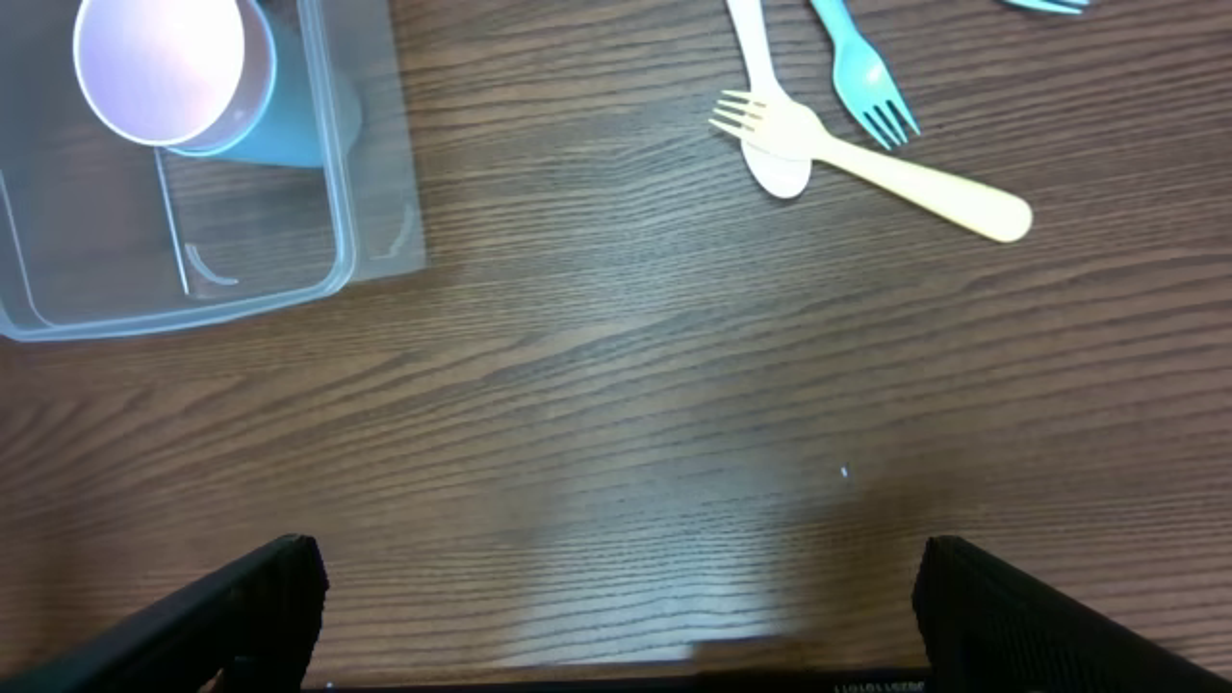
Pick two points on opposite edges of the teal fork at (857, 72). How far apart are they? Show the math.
Actual size: about 2.5 cm
Opposite edges: (834, 86), (881, 58)
Size in pixels = sqrt((881 - 834)^2 + (86 - 58)^2) = 55 px
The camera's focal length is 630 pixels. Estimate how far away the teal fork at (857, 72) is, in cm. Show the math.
Distance from the camera = focal length * actual size / size in pixels = 630 * 2.5 / 55 = 28.6 cm
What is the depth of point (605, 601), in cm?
35.6
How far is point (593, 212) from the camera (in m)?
0.334
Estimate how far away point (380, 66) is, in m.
0.326
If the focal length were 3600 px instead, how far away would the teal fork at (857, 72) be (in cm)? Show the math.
Distance from the camera = focal length * actual size / size in pixels = 3600 * 2.5 / 55 = 163.6 cm
